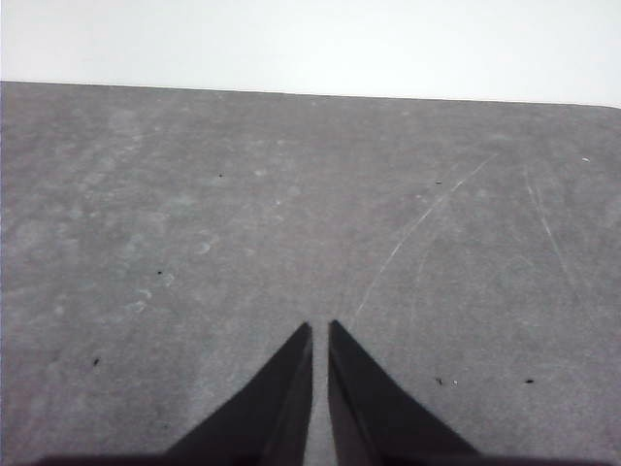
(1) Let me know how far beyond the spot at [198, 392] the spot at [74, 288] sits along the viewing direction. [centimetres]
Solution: About 6.1 centimeters
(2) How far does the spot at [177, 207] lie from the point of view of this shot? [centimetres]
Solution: About 39.2 centimeters
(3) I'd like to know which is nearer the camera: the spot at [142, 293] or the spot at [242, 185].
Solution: The spot at [142, 293]
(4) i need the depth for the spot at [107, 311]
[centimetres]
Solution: About 28.3 centimeters
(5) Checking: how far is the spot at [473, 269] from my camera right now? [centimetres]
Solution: About 33.8 centimeters
